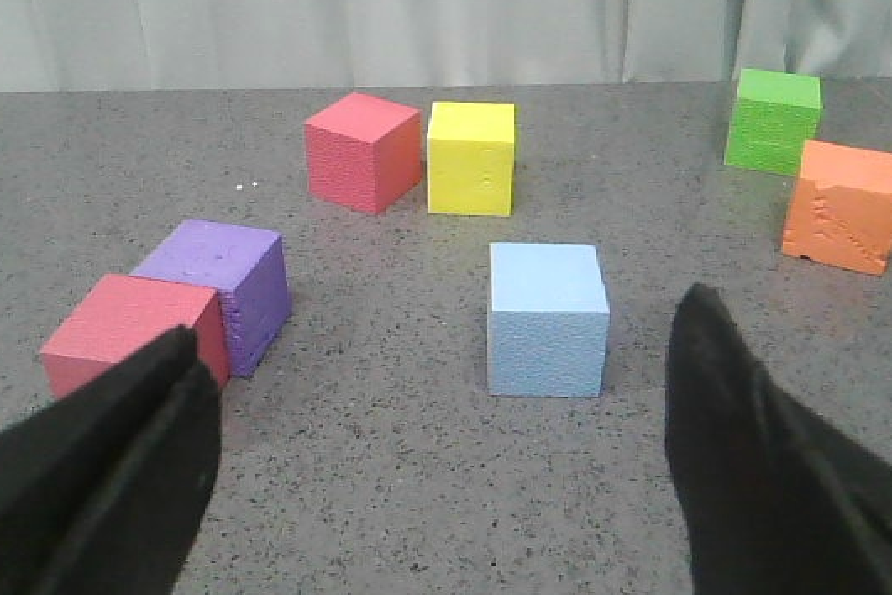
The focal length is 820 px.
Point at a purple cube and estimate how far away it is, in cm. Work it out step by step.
Position in the image: (237, 261)
Edge pixels: (178, 226), (279, 327)
Size in pixels = sqrt((279 - 178)^2 + (327 - 226)^2) = 143 px
Physical size: about 8.0 cm
Distance = focal length * physical size / size in pixels = 820 * 8.0 / 143 = 45.9 cm
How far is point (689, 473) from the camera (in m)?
0.107
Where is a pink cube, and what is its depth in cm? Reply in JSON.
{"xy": [365, 140], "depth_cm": 56.0}
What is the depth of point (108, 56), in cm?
74.6
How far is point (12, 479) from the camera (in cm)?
7.0
